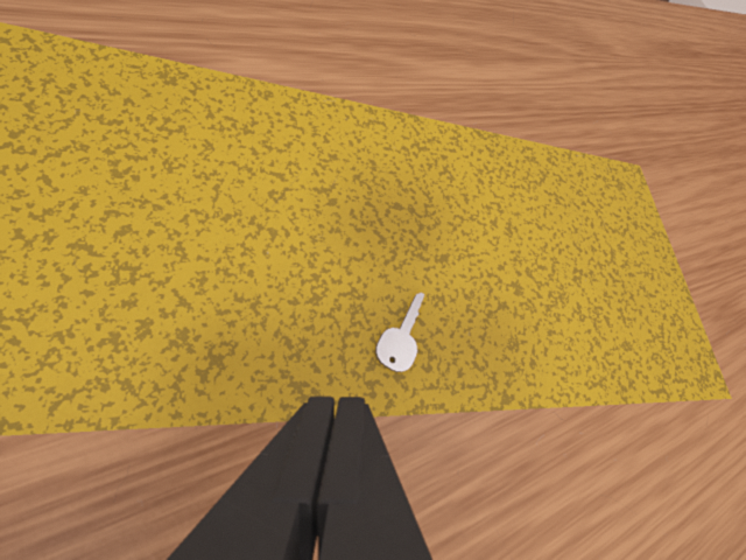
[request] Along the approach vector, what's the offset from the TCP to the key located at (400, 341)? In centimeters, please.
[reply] 9.3 cm
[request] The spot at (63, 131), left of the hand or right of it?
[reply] left
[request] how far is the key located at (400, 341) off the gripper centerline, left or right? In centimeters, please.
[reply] right 2.5 cm
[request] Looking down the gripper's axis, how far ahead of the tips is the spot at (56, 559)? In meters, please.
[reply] 0.014 m
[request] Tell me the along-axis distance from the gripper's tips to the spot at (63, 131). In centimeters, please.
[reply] 9.9 cm
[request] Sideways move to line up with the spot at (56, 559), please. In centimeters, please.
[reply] left 10.4 cm
